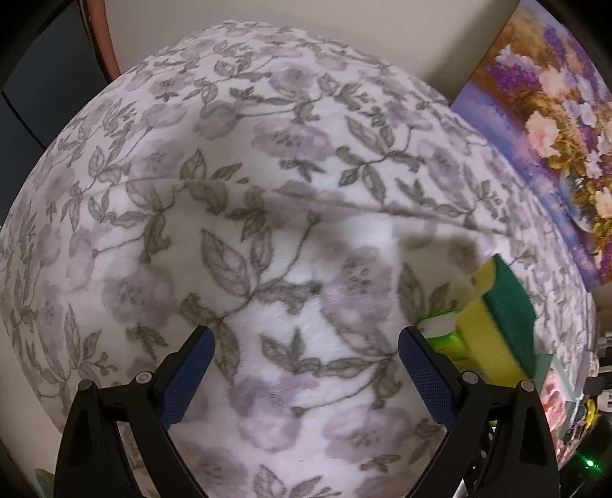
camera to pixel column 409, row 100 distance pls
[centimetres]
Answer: 24.4cm
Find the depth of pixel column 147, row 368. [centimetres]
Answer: 13.2cm
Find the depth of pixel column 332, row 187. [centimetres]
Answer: 18.7cm
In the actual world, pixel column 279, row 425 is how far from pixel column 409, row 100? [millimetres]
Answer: 391mm
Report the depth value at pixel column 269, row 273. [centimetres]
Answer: 16.2cm
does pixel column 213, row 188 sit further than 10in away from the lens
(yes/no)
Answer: no
